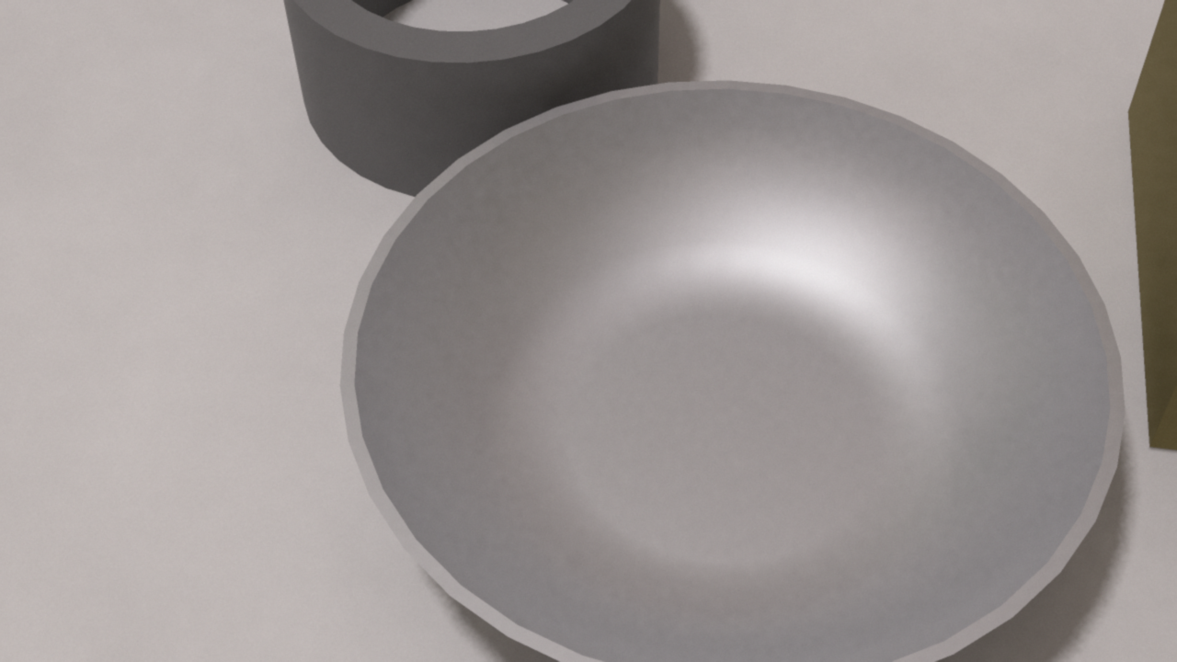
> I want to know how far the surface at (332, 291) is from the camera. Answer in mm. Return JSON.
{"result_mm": 408}
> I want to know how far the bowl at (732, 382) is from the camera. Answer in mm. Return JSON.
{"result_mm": 383}
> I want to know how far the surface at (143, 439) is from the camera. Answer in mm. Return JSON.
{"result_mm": 380}
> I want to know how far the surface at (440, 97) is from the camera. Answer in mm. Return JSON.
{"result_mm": 398}
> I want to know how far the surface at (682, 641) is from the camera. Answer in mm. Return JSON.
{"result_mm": 333}
